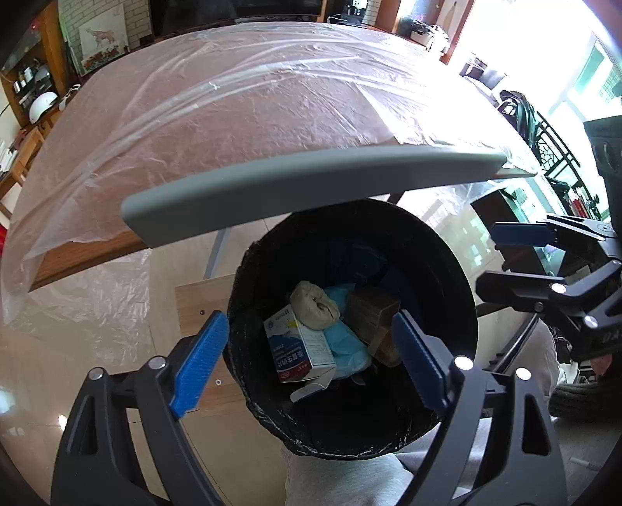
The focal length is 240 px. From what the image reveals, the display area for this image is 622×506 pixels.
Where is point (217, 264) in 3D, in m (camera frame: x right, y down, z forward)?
(-0.316, 0.036, 0.788)

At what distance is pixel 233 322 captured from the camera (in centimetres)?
17.0

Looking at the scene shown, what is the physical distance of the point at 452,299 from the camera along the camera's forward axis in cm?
21.5

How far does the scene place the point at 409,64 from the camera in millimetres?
257

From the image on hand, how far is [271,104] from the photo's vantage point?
0.156m

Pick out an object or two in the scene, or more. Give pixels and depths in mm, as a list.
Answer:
- round black bin (447, 272): 219 mm

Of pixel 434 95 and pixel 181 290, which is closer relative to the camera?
pixel 434 95

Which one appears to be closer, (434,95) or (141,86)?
(141,86)

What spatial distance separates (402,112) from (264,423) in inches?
10.86

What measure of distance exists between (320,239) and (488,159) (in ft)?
0.612

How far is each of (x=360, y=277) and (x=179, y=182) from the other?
264 mm

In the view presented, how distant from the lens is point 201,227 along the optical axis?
4.67 inches

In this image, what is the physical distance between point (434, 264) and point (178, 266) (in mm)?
825

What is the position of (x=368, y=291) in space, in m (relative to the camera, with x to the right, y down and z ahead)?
(0.079, 0.049, 0.305)

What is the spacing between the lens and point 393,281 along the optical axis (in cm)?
29.3

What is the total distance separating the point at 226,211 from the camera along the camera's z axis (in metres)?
0.115

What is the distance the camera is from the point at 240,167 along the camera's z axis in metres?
0.102

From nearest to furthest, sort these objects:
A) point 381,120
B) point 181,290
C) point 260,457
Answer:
point 381,120
point 181,290
point 260,457
